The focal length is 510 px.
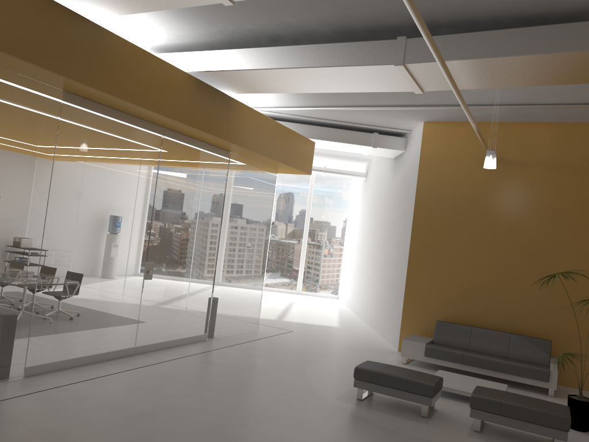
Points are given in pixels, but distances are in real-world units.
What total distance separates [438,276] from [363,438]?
5069 millimetres

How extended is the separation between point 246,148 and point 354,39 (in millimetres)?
2750

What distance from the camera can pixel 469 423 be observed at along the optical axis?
6.01 m

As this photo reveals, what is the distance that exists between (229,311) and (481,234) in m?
4.83

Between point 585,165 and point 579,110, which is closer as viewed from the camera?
point 579,110

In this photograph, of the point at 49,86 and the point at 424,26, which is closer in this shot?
the point at 424,26

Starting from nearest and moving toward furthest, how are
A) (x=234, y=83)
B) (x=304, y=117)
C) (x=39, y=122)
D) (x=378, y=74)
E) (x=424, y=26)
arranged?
1. (x=424, y=26)
2. (x=39, y=122)
3. (x=378, y=74)
4. (x=234, y=83)
5. (x=304, y=117)

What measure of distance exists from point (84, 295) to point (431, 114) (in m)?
6.68

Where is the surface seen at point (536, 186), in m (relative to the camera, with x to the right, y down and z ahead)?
(4.28, -0.60, 9.02)

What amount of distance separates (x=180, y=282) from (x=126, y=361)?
5.08 feet

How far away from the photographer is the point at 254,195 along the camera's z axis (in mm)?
9731

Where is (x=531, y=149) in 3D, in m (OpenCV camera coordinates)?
(4.22, -1.27, 9.10)

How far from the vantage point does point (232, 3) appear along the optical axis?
4.91m

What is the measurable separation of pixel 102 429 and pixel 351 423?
2.55m

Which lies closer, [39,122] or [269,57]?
[39,122]

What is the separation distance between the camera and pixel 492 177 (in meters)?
9.36

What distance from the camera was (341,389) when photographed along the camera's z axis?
6.77 m

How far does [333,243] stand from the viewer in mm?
17961

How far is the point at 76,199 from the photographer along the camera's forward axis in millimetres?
6157

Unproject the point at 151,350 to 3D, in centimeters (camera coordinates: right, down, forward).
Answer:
(-212, 192, 756)

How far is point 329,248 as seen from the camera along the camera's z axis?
17.9 meters

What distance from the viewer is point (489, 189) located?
369 inches

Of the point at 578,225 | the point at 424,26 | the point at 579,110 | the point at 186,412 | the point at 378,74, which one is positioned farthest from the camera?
the point at 578,225
